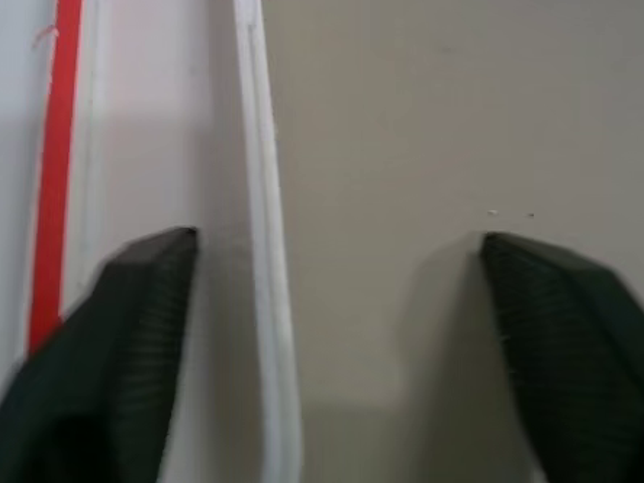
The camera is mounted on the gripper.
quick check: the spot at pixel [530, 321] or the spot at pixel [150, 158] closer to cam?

The spot at pixel [530, 321], I think.

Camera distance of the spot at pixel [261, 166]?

98 millimetres from the camera.

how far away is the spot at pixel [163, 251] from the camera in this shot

I'd say 81 millimetres.

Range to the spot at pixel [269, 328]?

94 millimetres from the camera.

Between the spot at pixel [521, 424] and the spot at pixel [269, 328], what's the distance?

My estimate is 42 millimetres.

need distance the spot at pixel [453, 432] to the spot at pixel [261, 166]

53 millimetres

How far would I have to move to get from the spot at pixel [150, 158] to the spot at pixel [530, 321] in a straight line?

Around 76 millimetres, point to point.

